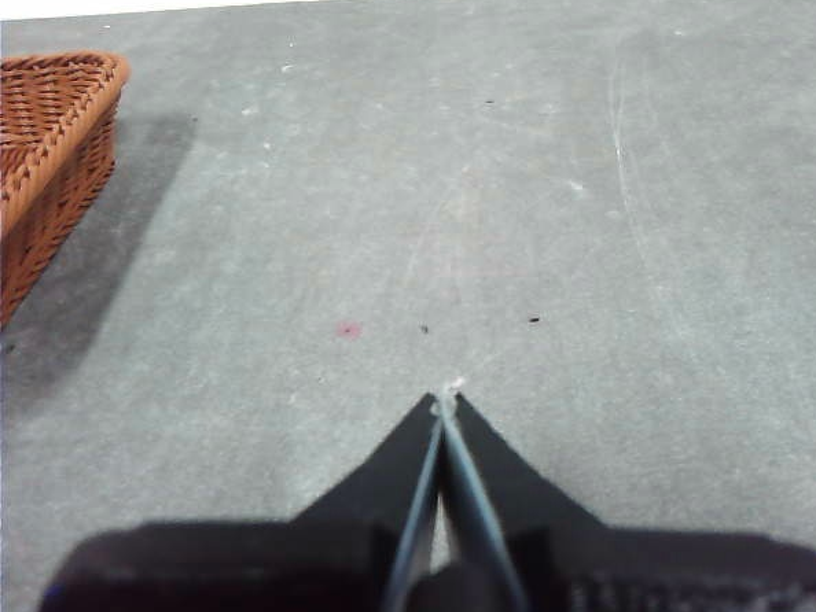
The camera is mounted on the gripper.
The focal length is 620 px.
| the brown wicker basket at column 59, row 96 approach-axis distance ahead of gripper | 303 mm |
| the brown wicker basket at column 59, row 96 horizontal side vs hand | left |
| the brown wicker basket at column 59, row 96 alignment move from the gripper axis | left by 251 mm and up by 41 mm |
